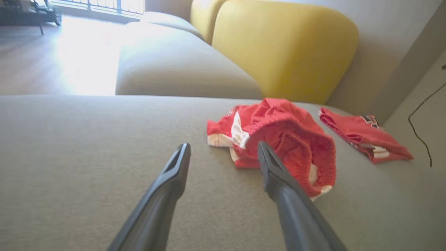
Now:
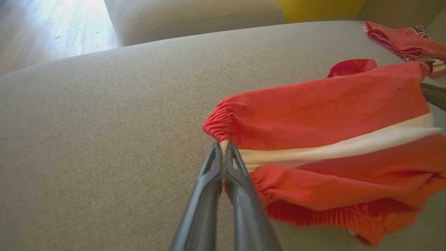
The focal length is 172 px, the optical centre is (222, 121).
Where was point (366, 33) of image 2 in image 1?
[319, 117]
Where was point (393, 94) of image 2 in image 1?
hidden
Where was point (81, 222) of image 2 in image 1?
out of view
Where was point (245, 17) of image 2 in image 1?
[225, 89]
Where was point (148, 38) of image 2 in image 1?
[134, 93]
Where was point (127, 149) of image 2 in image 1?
[43, 185]
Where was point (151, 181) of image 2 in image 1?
[46, 219]
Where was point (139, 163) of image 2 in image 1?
[45, 200]
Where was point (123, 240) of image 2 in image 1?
out of view
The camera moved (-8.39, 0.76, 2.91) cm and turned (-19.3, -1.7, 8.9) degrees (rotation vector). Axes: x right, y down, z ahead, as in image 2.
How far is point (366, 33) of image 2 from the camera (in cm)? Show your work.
Match in image 1: (319, 117)
Lens distortion: too large to triangulate
Estimated depth ≈ 41.1 cm
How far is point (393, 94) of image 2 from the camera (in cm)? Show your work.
Match in image 1: hidden, so can't triangulate
Estimated depth ≈ 14.5 cm
